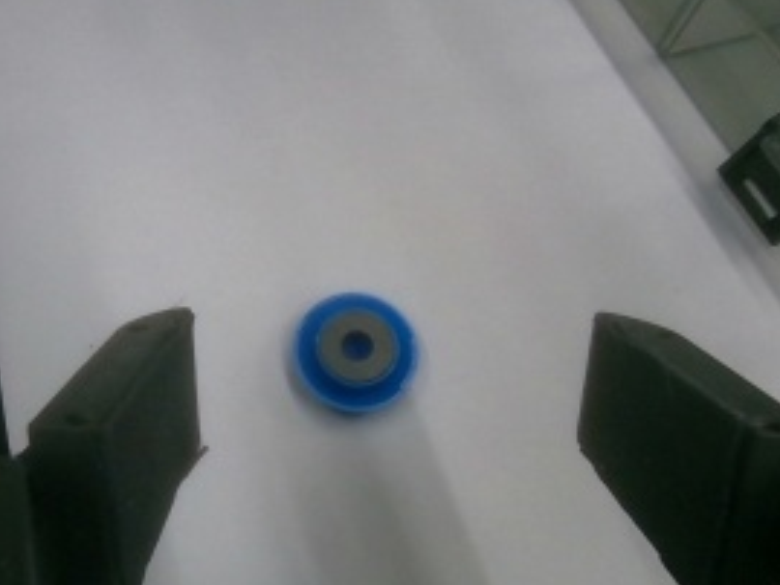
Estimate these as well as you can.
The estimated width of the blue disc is 2.8 cm.
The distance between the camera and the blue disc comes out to 14.8 cm.
